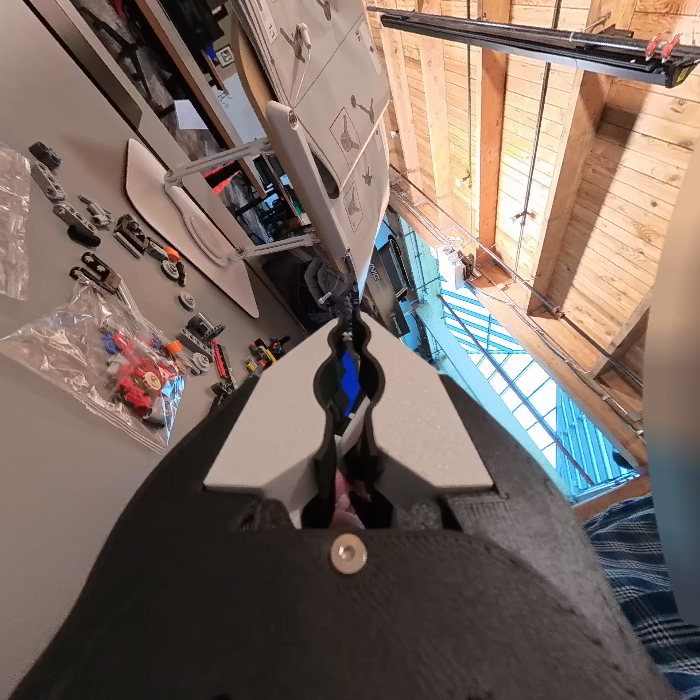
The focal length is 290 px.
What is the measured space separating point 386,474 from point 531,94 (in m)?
4.270

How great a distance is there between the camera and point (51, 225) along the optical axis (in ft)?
0.611

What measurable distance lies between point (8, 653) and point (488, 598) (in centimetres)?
14.7

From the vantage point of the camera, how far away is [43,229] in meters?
0.179

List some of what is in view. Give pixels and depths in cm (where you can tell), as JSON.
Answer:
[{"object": "grey table", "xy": [57, 473], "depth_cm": 12.5}, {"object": "white stand", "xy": [309, 175], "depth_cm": 34.1}, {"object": "thin grey axle", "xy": [346, 336]}]

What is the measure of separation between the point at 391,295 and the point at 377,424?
750 mm

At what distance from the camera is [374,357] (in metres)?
0.104

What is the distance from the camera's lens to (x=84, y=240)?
0.201 meters

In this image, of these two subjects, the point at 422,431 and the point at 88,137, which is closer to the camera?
the point at 422,431

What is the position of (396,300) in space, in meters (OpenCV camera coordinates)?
(0.128, -0.137, 0.812)

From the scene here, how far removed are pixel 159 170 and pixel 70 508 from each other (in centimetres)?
41.4

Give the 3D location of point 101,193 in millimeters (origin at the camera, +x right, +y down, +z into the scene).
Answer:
(-211, -133, 249)

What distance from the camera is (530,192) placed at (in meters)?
3.599

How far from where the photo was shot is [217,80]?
3022 millimetres

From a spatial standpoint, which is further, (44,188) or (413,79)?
(413,79)

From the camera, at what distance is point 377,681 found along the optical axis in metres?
0.037

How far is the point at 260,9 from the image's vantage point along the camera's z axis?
0.249 meters

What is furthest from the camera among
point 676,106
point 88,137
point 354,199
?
point 676,106
